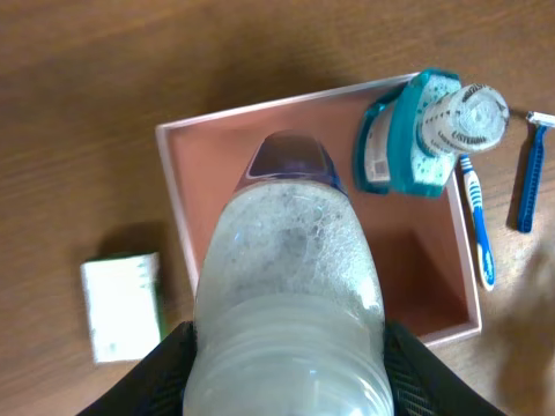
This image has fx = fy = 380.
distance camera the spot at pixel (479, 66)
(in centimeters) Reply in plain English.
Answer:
The z-distance from the camera to the spot at pixel (479, 66) is 34.6 cm.
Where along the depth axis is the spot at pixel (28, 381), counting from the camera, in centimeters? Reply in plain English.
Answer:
The distance between the lens and the spot at pixel (28, 381) is 34.2 cm.
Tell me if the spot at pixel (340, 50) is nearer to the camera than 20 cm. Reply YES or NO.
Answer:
NO
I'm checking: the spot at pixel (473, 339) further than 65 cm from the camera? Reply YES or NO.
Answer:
NO
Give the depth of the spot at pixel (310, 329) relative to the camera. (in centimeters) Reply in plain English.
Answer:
The distance between the lens and the spot at pixel (310, 329) is 7.3 cm.
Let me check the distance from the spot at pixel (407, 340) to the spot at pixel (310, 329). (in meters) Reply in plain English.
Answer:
The vector from the spot at pixel (407, 340) to the spot at pixel (310, 329) has a length of 0.022 m.
